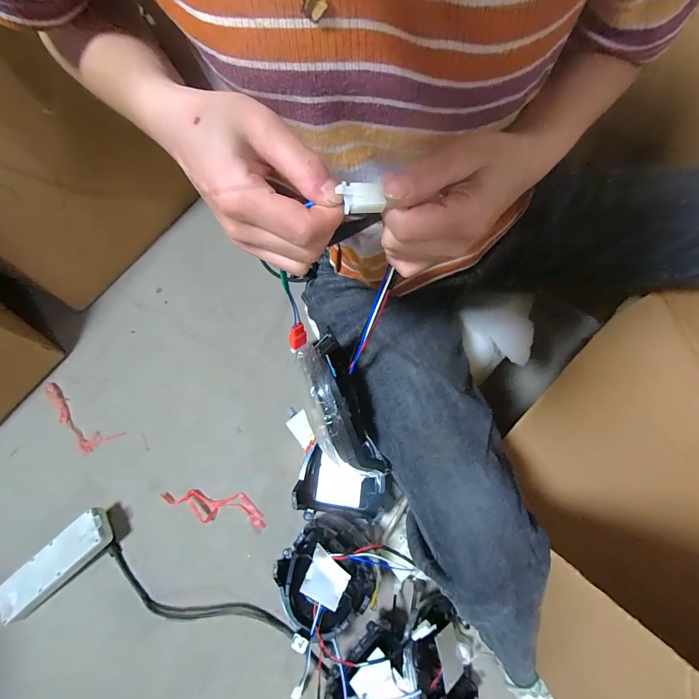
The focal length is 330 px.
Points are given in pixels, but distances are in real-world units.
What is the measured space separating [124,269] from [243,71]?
3.540 feet

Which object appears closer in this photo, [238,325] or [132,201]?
[238,325]

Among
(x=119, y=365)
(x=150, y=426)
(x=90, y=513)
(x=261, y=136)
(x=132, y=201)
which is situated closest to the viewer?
(x=261, y=136)

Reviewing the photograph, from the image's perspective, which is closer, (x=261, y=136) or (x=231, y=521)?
(x=261, y=136)

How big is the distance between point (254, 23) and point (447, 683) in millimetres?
720

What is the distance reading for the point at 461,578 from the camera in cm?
25.7

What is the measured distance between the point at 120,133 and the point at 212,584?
1172 millimetres

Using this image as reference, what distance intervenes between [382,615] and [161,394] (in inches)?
27.46

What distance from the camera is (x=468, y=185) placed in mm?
170

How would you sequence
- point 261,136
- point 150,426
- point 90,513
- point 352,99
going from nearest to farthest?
point 261,136 < point 352,99 < point 90,513 < point 150,426

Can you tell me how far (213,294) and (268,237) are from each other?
33.25 inches

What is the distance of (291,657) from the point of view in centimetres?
56.6

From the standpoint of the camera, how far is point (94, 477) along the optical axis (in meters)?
0.736

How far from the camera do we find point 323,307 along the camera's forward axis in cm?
39.1

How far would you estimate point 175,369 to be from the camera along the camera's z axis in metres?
0.876

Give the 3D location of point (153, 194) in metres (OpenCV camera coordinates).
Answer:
(-0.637, -0.504, 1.064)

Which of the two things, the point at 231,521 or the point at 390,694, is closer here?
the point at 390,694

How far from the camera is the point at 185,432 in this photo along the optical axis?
2.552 ft

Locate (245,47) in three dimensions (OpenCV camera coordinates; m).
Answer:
(-0.052, -0.152, 0.164)

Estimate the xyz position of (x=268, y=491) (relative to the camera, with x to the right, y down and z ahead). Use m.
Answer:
(-0.179, 0.312, 0.719)

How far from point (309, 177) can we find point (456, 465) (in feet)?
0.814

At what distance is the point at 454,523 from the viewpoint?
26.5cm

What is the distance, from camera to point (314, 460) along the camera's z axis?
508 mm
